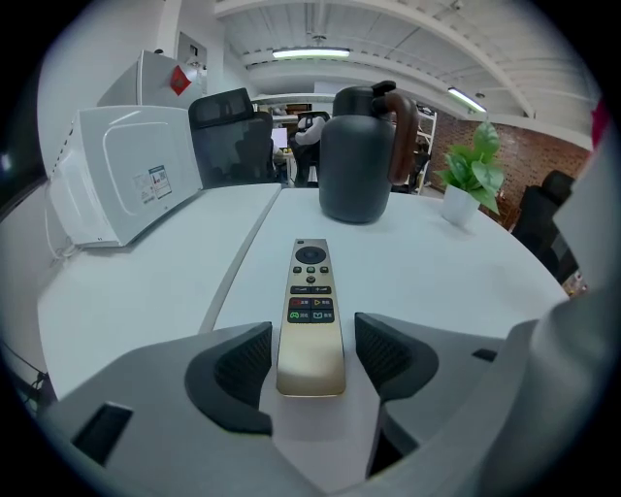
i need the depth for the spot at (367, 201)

22.4 centimetres

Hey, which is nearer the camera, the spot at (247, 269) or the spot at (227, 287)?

the spot at (227, 287)

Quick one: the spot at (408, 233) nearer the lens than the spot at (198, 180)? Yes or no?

yes

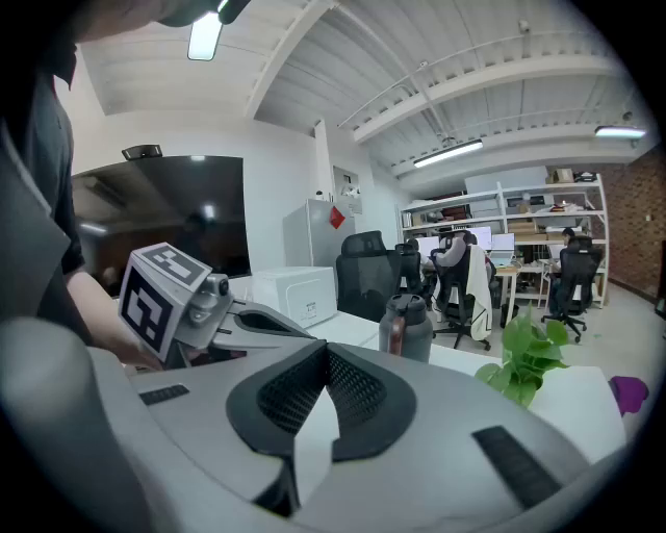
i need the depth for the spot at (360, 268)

113.5 centimetres

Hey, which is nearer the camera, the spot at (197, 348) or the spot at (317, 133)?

the spot at (197, 348)

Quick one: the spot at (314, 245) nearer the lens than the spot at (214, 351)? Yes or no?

no

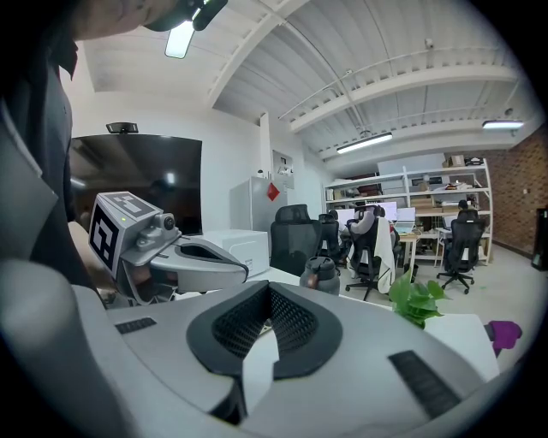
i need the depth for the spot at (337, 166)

337.7 centimetres

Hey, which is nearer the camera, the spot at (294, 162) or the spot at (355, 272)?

the spot at (355, 272)

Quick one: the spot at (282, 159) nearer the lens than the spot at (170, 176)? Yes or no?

no

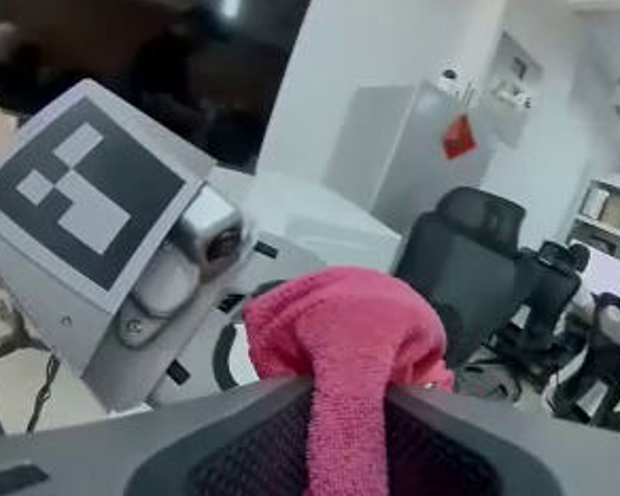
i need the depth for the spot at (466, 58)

150.2 centimetres

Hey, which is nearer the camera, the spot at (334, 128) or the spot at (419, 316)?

the spot at (419, 316)

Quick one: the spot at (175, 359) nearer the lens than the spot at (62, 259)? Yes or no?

no

